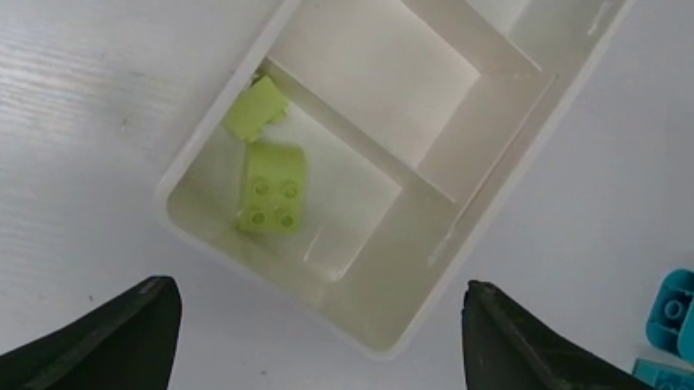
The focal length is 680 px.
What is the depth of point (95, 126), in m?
0.35
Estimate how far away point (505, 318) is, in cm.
11.4
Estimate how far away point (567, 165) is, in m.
0.45
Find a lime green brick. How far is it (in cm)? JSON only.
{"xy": [273, 182], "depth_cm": 36.6}
